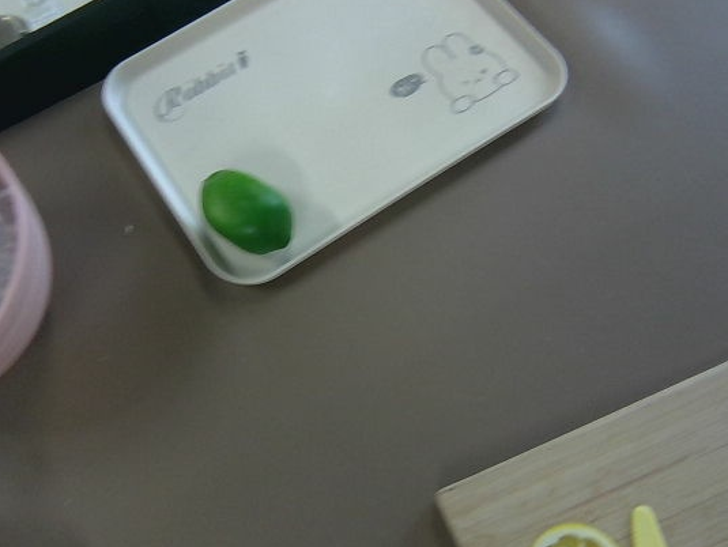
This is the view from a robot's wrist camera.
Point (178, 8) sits 46.9 cm from the camera.
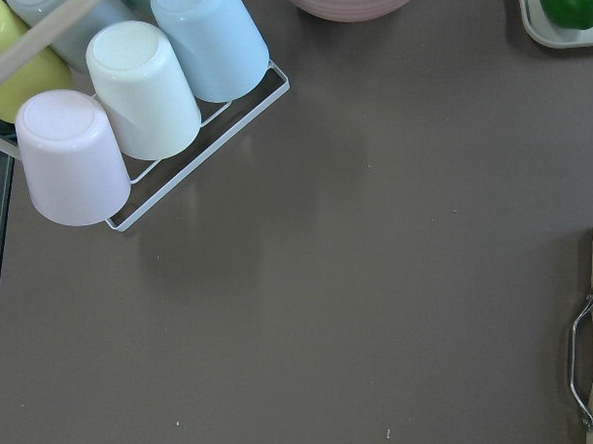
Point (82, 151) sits 30.4 cm from the camera.
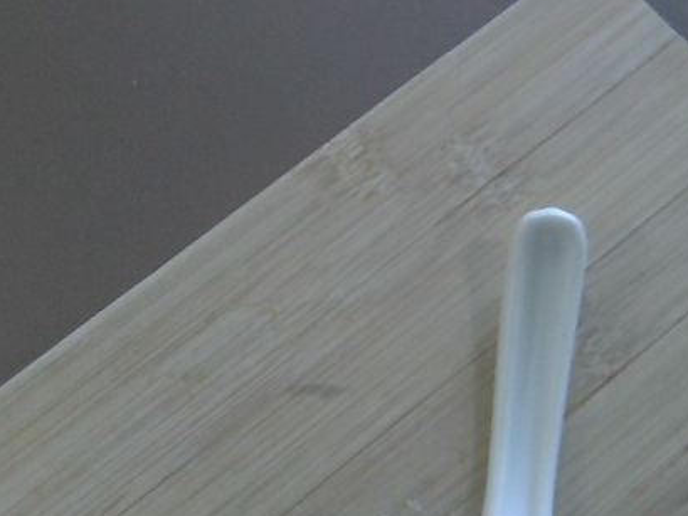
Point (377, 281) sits 18.5 cm from the camera.
